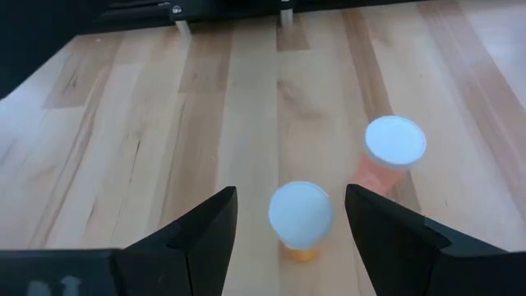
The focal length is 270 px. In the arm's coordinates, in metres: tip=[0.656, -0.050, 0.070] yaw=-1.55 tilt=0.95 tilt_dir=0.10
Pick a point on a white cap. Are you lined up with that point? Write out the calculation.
White cap: at (300, 210)
Where the gripper would land if lowered straight down: (290, 197)
Offset right in the picture: about 0.004 m
Offset up in the picture: about -0.005 m
Picture right, in the arm's axes = (cos(yaw), sin(yaw)) = (cos(-1.55), sin(-1.55)) = (0.021, -1.000)
Picture up, in the arm's axes = (-sin(yaw), cos(yaw)) = (1.000, 0.021)
Move = offset right * picture right + offset up * picture up = 0.004 * (0.021, -1.000) + (-0.005) * (1.000, 0.021) = (-0.005, -0.004) m
New position = tip + move = (0.656, -0.050) + (-0.005, -0.004) = (0.651, -0.054) m
Distance to move = sqrt((-0.005)^2 + (-0.004)^2) = 0.006 m
Lined up (within 0.02 m)? 0.006 < 0.02, so yes
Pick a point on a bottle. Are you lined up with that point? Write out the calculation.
Bottle: at (395, 136)
Where the gripper would land if lowered straight down: (290, 197)
Offset right in the picture: about 0.049 m
Offset up in the picture: about 0.026 m
Picture right, in the arm's axes = (cos(yaw), sin(yaw)) = (cos(-1.55), sin(-1.55)) = (0.021, -1.000)
Picture up, in the arm's axes = (-sin(yaw), cos(yaw)) = (1.000, 0.021)
Move = offset right * picture right + offset up * picture up = 0.049 * (0.021, -1.000) + 0.026 * (1.000, 0.021) = (0.027, -0.048) m
New position = tip + move = (0.656, -0.050) + (0.027, -0.048) = (0.683, -0.098) m
Distance to move = sqrt(0.027^2 + (-0.048)^2) = 0.055 m
Lined up (within 0.02 m)? 0.055 >= 0.02, so no
